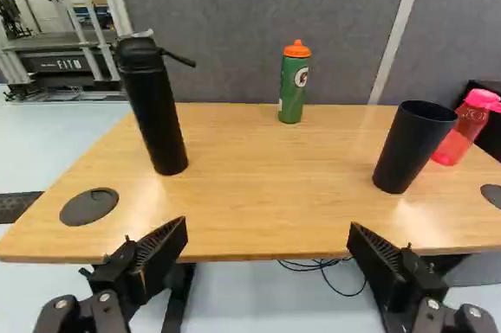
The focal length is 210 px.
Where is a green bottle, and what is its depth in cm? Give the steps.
Position in the image: (293, 83)
Edges: (280, 80), (306, 83)
Apparent size = sqrt((306 - 280)**2 + (83 - 80)**2) = 26 px
True size ~ 7.3 cm
Distance from the camera = focal length * true size / apparent size = 210 * 7.3 / 26 = 59.0 cm
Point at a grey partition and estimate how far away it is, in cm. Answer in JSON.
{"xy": [260, 31], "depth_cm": 64.9}
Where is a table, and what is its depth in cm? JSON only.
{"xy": [260, 178], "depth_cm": 44.4}
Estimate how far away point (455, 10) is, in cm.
62.1
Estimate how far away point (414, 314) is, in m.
0.098
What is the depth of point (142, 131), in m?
0.380
